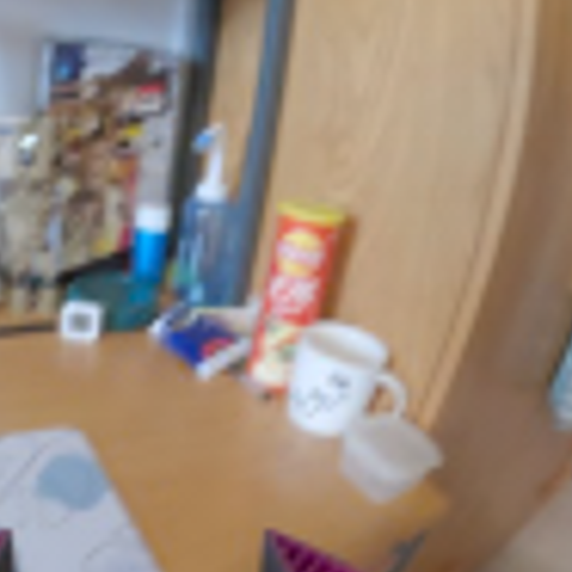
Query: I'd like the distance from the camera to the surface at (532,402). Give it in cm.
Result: 81.3cm.
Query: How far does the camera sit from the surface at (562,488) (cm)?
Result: 185.8cm.
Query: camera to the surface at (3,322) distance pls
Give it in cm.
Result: 62.5cm.
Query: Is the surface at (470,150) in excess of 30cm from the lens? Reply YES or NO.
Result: YES.
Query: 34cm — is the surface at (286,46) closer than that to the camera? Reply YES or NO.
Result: NO.
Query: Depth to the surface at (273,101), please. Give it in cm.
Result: 68.7cm.
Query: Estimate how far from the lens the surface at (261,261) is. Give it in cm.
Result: 76.5cm.
